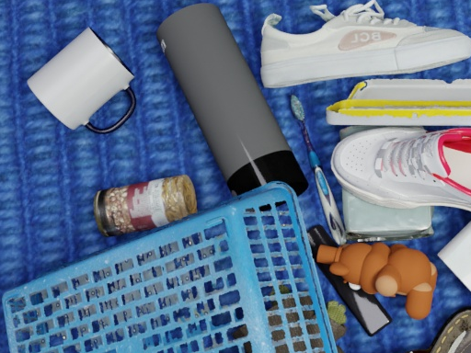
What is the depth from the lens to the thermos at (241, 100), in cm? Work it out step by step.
Edges: (200, 3), (297, 193)
True size across the view ≈ 24.4 cm
Size in pixels = √((297 − 200)² + (193 − 3)²) = 213 px
Focal length ≈ 840 px
Distance from the camera = focal length × true size ÷ size in pixels = 840 × 24.4 ÷ 213 = 96.2 cm
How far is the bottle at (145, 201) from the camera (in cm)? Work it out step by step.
Edges: (94, 214), (196, 195)
True size across the view ≈ 11.9 cm
Size in pixels = √((196 − 94)² + (214 − 195)²) = 104 px
Distance from the camera = focal length × true size ÷ size in pixels = 840 × 11.9 ÷ 104 = 96.1 cm
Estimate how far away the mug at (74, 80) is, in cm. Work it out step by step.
Edges: (56, 53), (120, 126)
True size across the view ≈ 11.5 cm
Size in pixels = √((120 − 56)² + (126 − 53)²) = 97 px
Distance from the camera = focal length × true size ÷ size in pixels = 840 × 11.5 ÷ 97 = 99.6 cm
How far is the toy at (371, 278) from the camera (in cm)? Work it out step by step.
Edges: (319, 245), (431, 306)
True size across the view ≈ 13.6 cm
Size in pixels = √((431 − 319)² + (306 − 245)²) = 128 px
Distance from the camera = focal length × true size ÷ size in pixels = 840 × 13.6 ÷ 128 = 89.2 cm
